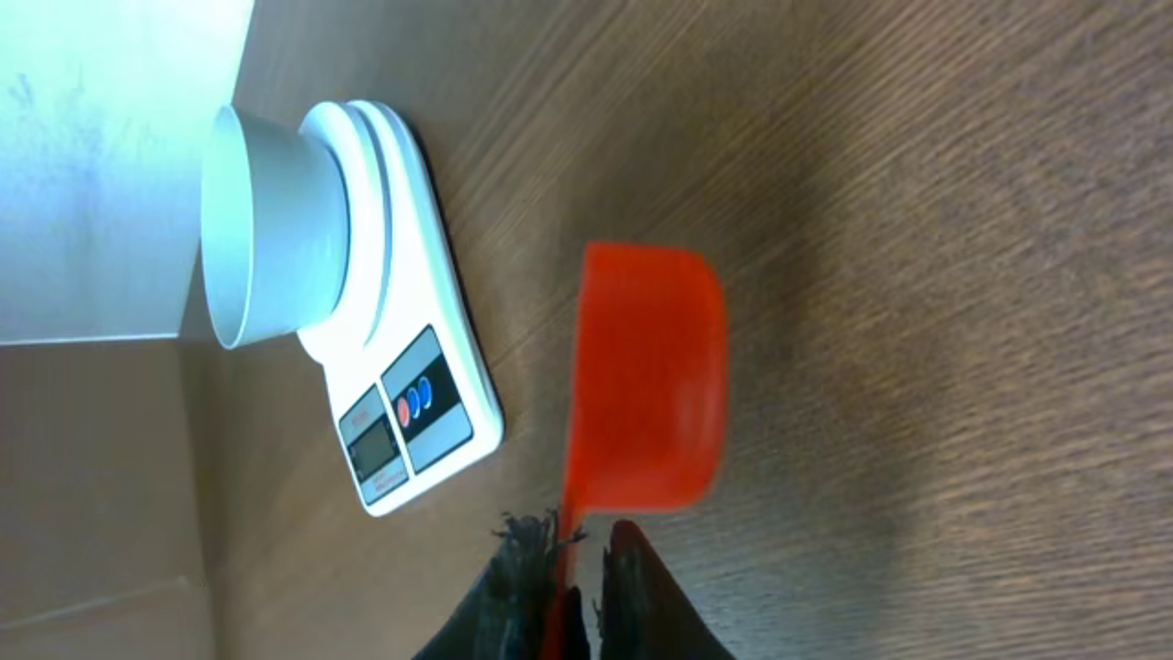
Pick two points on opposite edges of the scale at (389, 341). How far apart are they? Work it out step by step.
Real size ≈ 20.0 cm
Edges: (284, 129), (399, 504)
Apparent size = √((399 - 284)² + (504 - 129)²) = 392 px
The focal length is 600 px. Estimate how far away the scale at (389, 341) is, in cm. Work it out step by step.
Distance from the camera = focal length · real size / apparent size = 600 · 20.0 / 392 = 30.6 cm
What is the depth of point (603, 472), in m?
0.106
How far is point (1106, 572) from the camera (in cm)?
11.3
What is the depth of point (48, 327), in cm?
91.0
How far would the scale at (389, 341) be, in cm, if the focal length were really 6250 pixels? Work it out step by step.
Distance from the camera = focal length · real size / apparent size = 6250 · 20.0 / 392 = 318.9 cm
